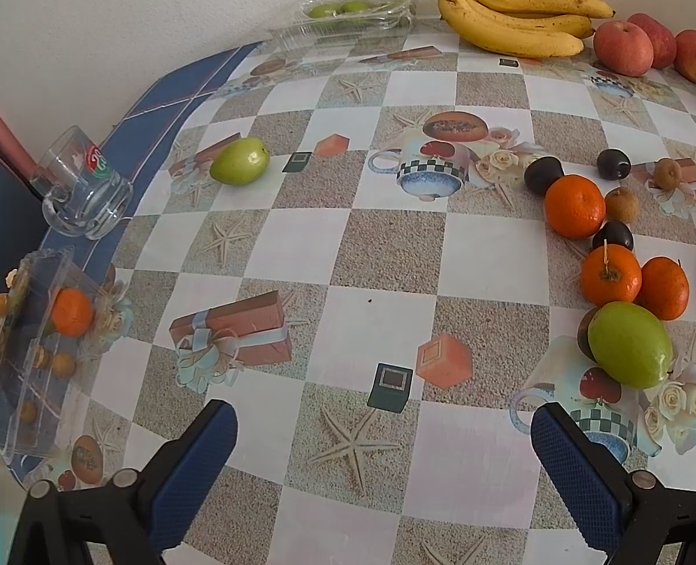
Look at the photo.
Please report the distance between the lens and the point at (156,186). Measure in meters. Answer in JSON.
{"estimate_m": 0.34}
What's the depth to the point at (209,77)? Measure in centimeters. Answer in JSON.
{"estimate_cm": 46}
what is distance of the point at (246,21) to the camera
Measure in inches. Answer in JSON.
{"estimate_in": 18}
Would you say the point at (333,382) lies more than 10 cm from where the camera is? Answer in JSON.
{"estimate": true}
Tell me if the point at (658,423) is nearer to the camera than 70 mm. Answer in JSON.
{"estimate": false}
